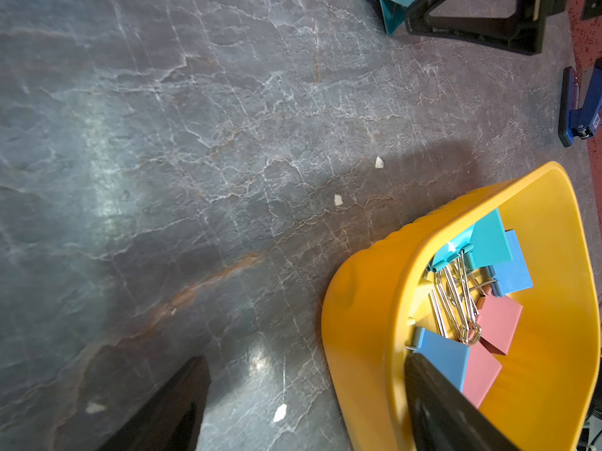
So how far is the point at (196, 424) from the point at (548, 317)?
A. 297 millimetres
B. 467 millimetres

A. 297 millimetres

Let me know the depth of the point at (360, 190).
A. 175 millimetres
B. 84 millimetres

A. 175 millimetres

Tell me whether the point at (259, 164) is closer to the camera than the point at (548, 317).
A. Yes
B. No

A. Yes

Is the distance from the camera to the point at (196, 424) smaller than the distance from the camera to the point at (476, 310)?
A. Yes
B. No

A. Yes

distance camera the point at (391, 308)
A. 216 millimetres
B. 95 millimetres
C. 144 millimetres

B. 95 millimetres

